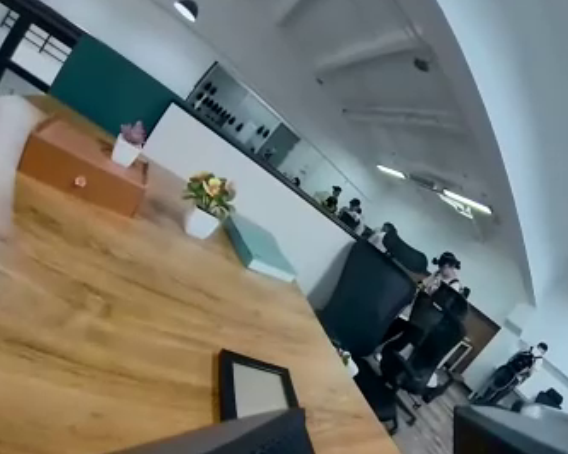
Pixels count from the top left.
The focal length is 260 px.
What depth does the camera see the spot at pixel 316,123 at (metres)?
6.14 m
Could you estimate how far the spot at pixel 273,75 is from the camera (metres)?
5.61 m
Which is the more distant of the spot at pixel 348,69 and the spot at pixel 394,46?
The spot at pixel 348,69
